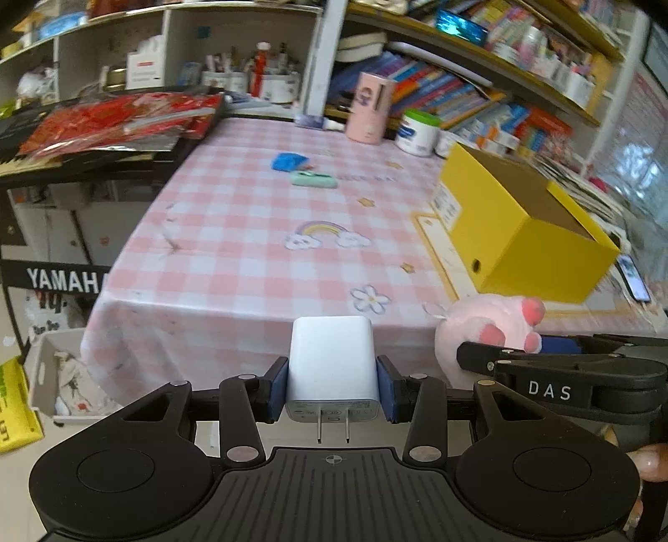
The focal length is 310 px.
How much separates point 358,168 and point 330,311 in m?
0.354

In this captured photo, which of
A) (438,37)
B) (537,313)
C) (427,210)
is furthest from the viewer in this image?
(438,37)

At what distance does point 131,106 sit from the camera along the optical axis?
47.8cm

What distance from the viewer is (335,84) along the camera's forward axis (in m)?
0.695

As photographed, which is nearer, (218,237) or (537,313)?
(537,313)

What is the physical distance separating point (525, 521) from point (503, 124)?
3.486 feet

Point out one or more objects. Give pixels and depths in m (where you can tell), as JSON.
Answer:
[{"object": "pink cylinder", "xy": [371, 109], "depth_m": 0.605}, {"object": "white USB charger plug", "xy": [331, 362], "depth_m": 0.136}, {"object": "phone", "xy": [634, 277]}, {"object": "white jar", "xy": [417, 131], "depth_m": 0.642}, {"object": "pink checked cloth", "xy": [250, 233], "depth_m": 0.349}]

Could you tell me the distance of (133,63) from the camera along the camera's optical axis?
561 millimetres

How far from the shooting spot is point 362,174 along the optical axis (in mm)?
530

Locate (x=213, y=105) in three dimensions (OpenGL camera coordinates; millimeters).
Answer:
(-252, 378, -531)

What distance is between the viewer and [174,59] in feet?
1.984

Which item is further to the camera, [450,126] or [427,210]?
[450,126]

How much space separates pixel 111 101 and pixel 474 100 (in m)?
0.965

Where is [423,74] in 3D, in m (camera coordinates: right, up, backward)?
(0.239, 0.588, -0.685)

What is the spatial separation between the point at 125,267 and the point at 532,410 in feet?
1.131

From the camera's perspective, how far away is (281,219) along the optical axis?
15.00 inches

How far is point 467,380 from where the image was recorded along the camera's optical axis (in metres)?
0.192

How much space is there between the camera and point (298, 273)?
0.320m
